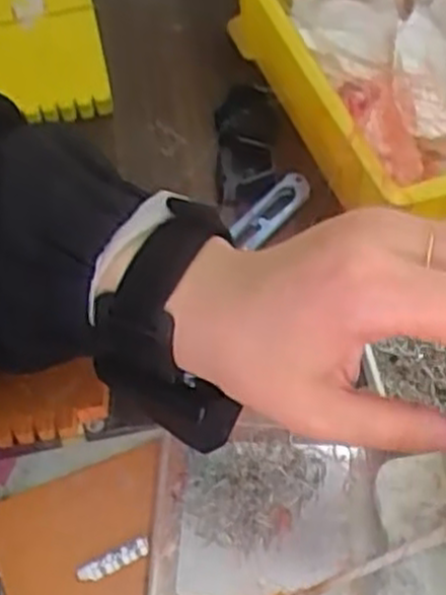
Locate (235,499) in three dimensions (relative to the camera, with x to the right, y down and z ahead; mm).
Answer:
(6, 102, 391)

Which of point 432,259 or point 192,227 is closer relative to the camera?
point 432,259

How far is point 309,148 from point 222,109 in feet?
0.210

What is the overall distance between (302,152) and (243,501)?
24.1 centimetres

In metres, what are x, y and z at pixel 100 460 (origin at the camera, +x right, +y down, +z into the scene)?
(-0.064, 0.086, 0.413)

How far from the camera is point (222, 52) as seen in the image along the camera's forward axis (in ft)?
1.831

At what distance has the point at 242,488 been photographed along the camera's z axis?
394 mm

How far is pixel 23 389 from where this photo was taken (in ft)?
1.396

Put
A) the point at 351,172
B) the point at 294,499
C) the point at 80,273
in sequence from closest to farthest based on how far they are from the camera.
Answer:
the point at 80,273
the point at 294,499
the point at 351,172

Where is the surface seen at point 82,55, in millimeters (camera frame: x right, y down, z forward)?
(-91, -154, 559)

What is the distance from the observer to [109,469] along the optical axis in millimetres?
407

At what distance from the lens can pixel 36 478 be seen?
0.409 meters

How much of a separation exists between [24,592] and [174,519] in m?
0.080

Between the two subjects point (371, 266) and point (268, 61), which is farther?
point (268, 61)

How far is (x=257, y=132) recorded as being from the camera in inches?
20.32

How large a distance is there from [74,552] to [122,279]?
0.146 metres

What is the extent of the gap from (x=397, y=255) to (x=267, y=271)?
5.1 cm

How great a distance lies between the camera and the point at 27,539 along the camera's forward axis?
387 mm

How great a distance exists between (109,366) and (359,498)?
0.141m

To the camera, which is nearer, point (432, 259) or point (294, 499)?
point (432, 259)

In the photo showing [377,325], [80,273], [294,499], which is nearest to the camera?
[377,325]

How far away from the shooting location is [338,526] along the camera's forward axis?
15.30 inches

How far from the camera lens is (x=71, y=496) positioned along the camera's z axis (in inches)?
15.75
